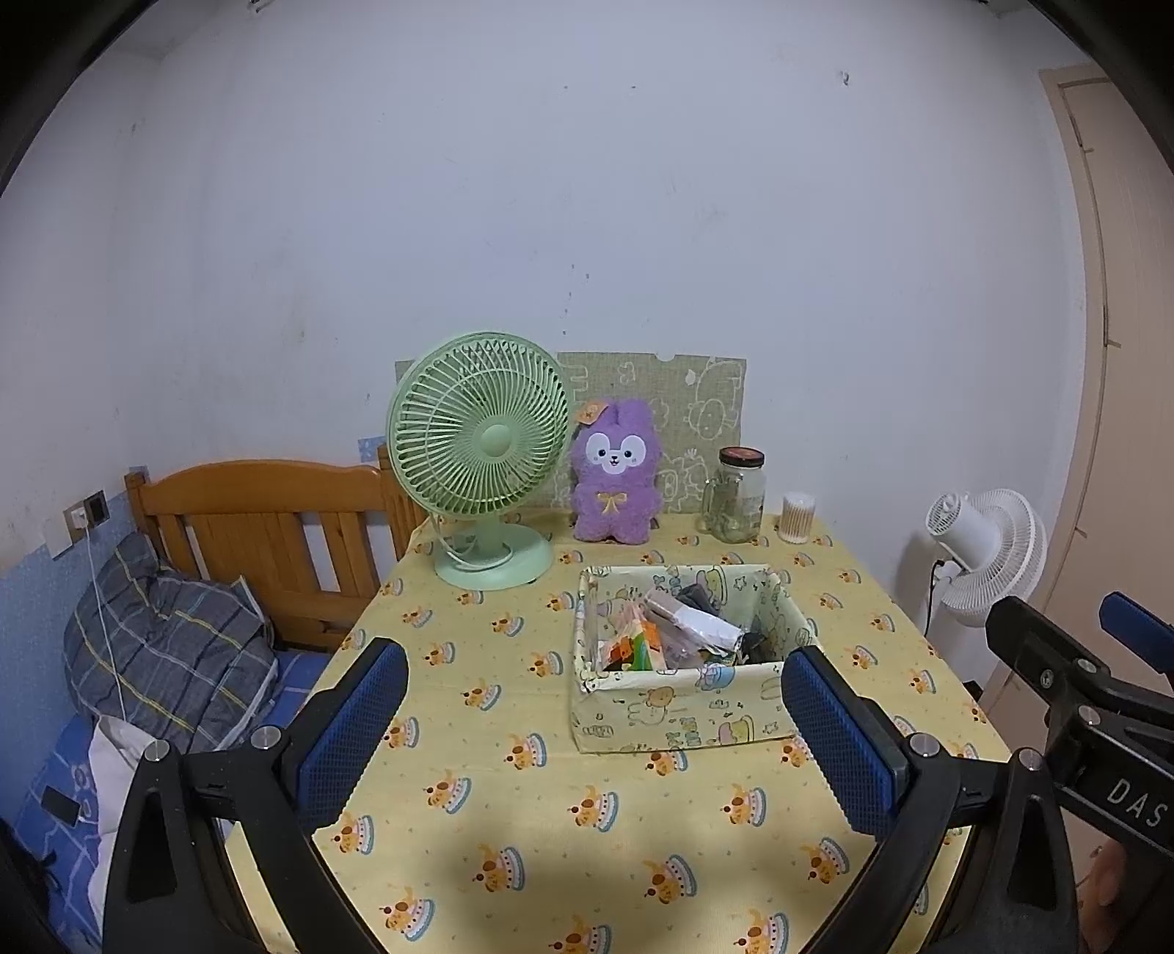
If a function returns true when its first argument is nearer the camera, does `check(the desk fan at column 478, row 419, the plush toy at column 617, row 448)` return true?
yes
If depth is the z coordinate along the optical axis, pointing away from the lens, is the depth of the plush toy lower than that of the desk fan?
no
